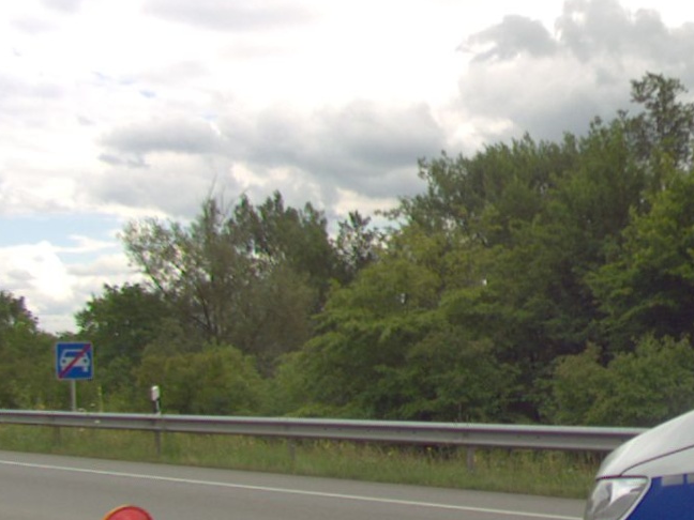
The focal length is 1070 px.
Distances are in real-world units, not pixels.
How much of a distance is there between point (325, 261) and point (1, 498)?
208 feet

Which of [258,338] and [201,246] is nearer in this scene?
[258,338]

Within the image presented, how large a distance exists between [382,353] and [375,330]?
3.39 ft

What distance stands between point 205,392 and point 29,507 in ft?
51.5

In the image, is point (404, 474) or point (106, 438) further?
point (106, 438)

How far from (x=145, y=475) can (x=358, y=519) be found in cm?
701

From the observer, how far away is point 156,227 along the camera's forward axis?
175 feet

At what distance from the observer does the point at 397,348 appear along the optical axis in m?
23.0

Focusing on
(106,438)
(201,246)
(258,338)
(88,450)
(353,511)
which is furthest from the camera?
(201,246)

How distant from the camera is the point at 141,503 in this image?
43.8ft

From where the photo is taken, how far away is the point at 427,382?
68.8 ft

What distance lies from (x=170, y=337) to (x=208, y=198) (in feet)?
36.7

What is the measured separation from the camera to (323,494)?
44.9ft

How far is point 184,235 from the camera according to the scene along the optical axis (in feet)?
174

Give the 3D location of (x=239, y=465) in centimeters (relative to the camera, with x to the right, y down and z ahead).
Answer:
(-165, 320, 1750)

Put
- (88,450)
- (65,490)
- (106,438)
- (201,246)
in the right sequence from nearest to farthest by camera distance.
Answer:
(65,490) → (88,450) → (106,438) → (201,246)

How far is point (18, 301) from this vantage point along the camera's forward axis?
70844 mm

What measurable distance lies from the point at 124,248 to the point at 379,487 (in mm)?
42815

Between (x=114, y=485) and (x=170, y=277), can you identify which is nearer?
(x=114, y=485)

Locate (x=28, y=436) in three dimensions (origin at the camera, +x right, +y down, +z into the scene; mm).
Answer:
(-6653, 3759, 24646)

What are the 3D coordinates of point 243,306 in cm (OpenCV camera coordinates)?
(-480, 234, 5435)

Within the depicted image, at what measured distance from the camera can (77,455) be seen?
72.2 ft

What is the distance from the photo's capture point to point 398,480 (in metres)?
14.4
